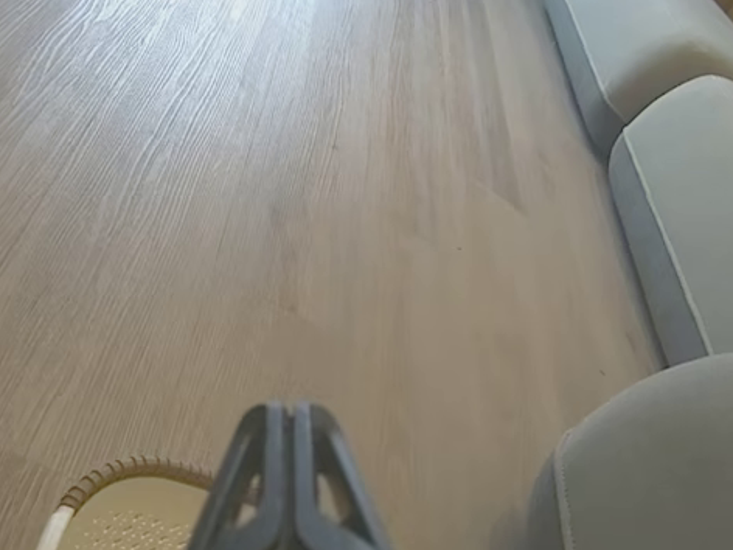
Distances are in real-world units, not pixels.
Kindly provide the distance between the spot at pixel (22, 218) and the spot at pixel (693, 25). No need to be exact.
Close to 1668 mm.
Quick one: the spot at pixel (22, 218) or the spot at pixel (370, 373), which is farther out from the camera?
That's the spot at pixel (370, 373).
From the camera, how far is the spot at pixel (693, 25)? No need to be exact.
1855 mm from the camera.
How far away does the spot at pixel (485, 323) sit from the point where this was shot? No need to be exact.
About 1096 mm from the camera.
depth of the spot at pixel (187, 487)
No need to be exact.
Depth: 437 mm.
